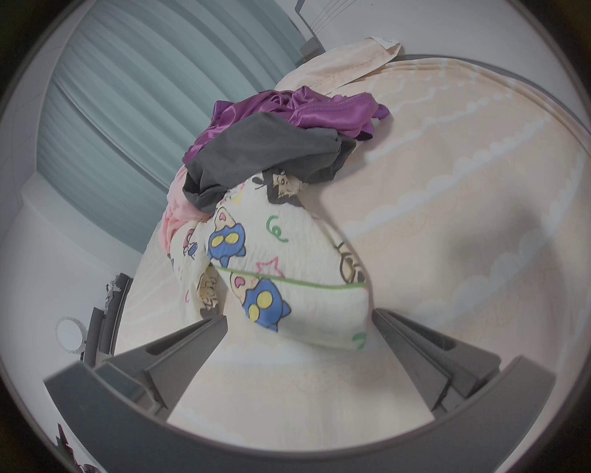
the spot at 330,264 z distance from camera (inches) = 4.0
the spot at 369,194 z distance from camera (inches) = 4.9
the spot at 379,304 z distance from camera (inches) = 3.2
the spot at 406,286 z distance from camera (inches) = 3.1
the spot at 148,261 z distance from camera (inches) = 25.6
